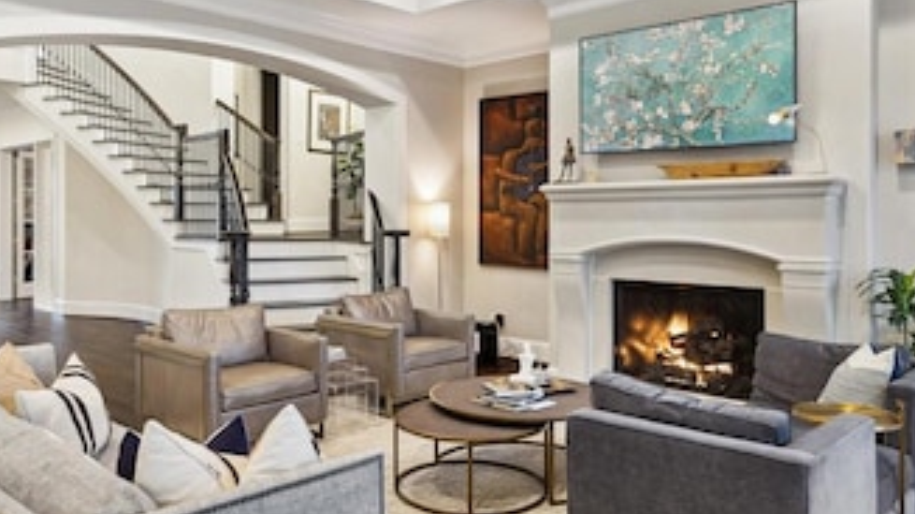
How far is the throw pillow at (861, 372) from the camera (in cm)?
332.2
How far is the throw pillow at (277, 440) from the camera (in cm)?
189.5
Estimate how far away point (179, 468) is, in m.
1.819
